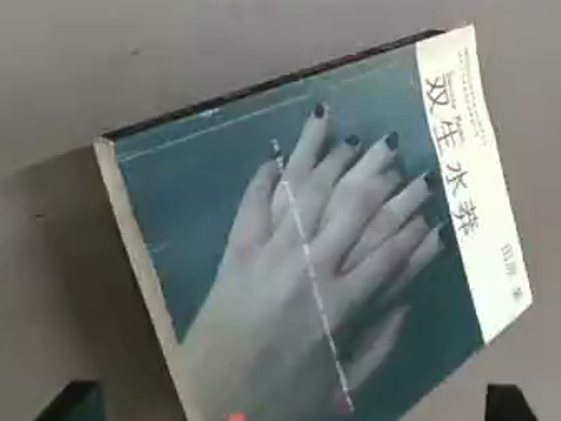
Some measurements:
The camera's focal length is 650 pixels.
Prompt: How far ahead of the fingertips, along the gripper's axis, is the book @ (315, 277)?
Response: 11.2 cm

